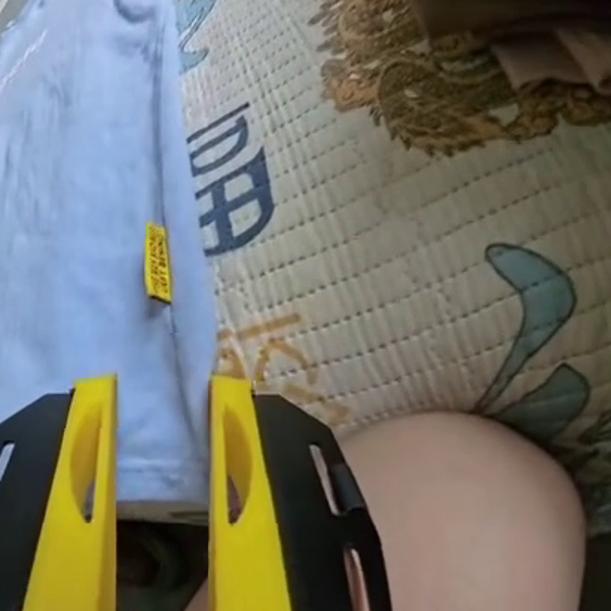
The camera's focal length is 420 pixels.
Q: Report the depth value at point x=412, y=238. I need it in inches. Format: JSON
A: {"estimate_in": 6.1}
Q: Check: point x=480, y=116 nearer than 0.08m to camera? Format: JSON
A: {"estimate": false}
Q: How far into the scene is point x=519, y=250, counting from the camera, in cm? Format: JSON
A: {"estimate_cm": 14.2}
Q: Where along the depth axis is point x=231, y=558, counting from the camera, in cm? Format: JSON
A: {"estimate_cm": 6.3}
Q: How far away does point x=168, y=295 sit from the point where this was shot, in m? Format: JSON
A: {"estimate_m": 0.171}
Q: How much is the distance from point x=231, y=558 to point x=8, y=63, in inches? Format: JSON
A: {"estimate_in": 25.5}
